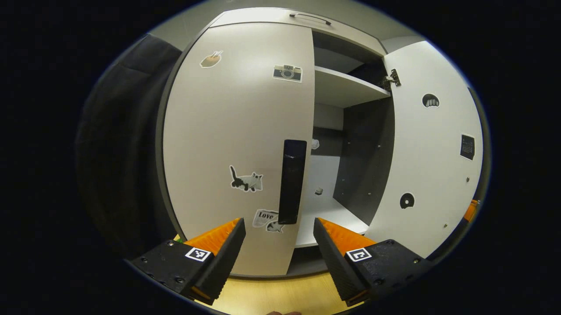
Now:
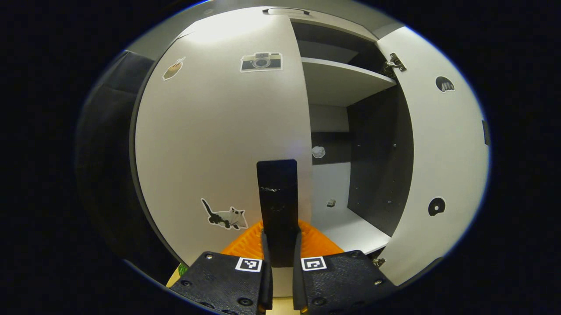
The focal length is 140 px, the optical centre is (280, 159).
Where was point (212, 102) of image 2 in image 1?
[248, 96]
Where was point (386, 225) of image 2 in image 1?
[364, 214]
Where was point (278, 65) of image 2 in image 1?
[298, 78]
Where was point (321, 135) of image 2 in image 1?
[319, 129]
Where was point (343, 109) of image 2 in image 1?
[340, 110]
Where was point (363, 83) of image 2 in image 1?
[361, 92]
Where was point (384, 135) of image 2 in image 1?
[371, 137]
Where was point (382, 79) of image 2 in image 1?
[378, 91]
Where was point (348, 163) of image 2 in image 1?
[338, 157]
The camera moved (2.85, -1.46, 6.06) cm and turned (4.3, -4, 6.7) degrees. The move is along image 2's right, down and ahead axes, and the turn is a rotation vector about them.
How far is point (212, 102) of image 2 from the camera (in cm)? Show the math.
Same point in image 1: (248, 96)
Lens distortion: too large to triangulate
Depth by eye ≈ 12.1 cm
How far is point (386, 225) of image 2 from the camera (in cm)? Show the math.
Same point in image 1: (364, 214)
Lens distortion: too large to triangulate
Depth by eye ≈ 25.5 cm
